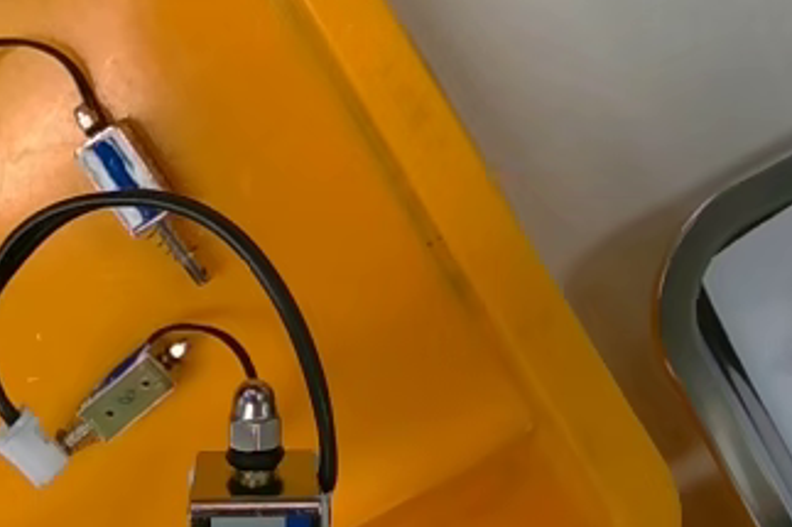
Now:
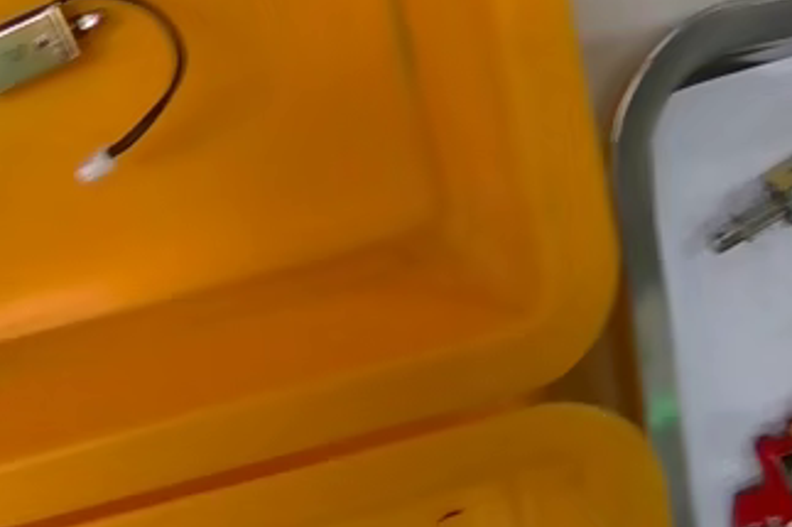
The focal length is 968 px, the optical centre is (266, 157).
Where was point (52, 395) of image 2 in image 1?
out of view
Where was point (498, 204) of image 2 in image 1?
[556, 449]
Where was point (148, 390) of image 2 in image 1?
out of view
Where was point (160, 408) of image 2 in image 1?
out of view
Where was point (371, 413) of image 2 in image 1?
out of view
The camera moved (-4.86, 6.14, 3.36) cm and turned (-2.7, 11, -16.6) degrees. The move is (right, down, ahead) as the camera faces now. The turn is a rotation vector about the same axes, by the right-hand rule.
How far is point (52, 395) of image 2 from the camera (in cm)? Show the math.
In image 1: out of view, so can't triangulate
Depth ≈ 23.3 cm
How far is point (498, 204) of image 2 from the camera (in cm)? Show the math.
In image 1: (556, 449)
Lens distortion: small
Corrected for the turn = (556, 449) rotated by (2.7, -11, 16.6) degrees = (278, 434)
Parallax in y = 434 - 204 = 230 px
Pixels from centre = 434 - 157 = 277 px
Depth = (focal length × move down - pixels from centre × move ahead) / parallax = (968 × 6.14 - 277 × 3.36) / 230 = (5943.52 - 930.72) / 230 = 5012.8 / 230 = 21.8 cm
